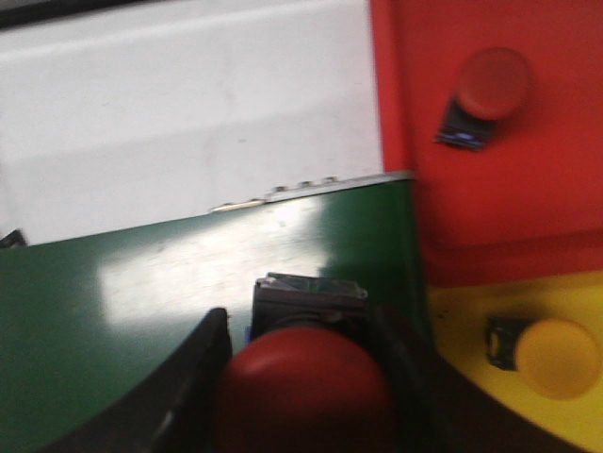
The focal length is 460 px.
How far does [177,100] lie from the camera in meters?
0.340

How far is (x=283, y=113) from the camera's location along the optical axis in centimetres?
33.0

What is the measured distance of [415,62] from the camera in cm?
32.1

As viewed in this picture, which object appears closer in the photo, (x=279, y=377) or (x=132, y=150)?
(x=279, y=377)

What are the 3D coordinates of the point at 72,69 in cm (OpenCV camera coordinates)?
(-17.1, -11.0, 35.3)

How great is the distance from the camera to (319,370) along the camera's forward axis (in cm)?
8.9

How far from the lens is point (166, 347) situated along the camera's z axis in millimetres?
250

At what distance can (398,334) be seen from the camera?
0.097 meters

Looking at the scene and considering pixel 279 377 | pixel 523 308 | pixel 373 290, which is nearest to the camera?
pixel 279 377

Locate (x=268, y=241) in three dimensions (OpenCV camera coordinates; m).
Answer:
(-0.016, 0.014, 0.249)

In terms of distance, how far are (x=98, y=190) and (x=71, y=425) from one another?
15.8cm

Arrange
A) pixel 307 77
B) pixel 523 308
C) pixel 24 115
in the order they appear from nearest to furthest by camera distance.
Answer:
pixel 523 308 < pixel 307 77 < pixel 24 115

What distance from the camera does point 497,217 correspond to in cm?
30.0

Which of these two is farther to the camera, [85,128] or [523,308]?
[85,128]

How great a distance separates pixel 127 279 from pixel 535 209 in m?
0.252

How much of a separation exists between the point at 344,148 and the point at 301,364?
246 mm

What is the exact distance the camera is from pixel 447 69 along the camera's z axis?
319 mm

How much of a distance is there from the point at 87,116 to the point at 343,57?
0.193 meters

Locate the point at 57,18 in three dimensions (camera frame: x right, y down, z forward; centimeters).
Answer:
(-18.5, -15.1, 36.0)

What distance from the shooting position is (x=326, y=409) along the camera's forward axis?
0.087m

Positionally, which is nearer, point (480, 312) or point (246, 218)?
point (246, 218)

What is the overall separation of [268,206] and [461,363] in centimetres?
16.1

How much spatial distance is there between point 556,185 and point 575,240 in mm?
38
